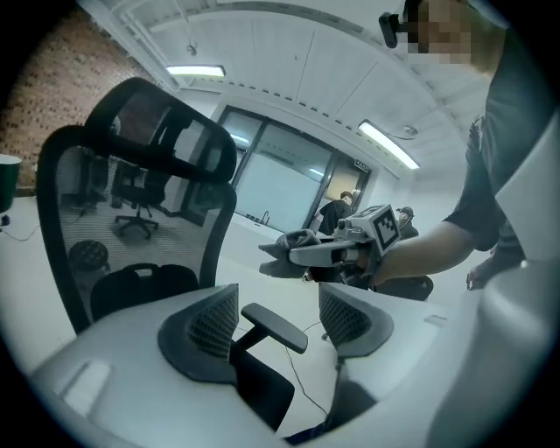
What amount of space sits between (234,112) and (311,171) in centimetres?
227.0

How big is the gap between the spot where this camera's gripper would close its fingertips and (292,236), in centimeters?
10.4

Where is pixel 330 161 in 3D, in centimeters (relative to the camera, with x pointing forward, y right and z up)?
(271.4, 113.8, 133.4)

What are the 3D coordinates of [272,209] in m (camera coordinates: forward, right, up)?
(2.736, -0.146, 0.234)

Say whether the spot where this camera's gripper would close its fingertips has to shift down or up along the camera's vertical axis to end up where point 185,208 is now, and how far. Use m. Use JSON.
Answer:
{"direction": "up", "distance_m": 0.087}

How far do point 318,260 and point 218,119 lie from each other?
3.460m

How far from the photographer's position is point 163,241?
27.5 cm

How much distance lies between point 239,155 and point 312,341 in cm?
325.6

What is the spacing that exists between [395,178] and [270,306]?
3574 mm

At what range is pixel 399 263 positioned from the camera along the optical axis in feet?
0.593

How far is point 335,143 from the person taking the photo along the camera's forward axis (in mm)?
2450

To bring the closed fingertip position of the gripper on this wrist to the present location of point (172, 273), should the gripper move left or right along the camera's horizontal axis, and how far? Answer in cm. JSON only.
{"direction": "left", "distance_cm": 30.8}

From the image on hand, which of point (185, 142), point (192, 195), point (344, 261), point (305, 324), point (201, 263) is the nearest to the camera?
point (344, 261)

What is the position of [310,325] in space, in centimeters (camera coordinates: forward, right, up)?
(122.9, 34.1, -116.6)

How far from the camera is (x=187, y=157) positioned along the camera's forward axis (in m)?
0.283

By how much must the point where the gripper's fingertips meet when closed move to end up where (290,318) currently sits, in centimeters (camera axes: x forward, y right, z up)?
(114.1, 10.7, -101.3)

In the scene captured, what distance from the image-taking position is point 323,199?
279.4cm

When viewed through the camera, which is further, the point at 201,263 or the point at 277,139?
the point at 277,139

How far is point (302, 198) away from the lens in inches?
108.39

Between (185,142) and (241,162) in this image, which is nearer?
(185,142)

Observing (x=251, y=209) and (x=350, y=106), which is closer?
(x=350, y=106)

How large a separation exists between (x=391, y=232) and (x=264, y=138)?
10.055 ft

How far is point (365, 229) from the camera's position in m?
0.185

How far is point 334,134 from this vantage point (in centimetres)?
222.4

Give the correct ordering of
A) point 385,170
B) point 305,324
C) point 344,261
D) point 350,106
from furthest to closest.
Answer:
1. point 385,170
2. point 350,106
3. point 305,324
4. point 344,261

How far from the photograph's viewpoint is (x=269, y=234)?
2.104m

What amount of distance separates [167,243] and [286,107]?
2910mm
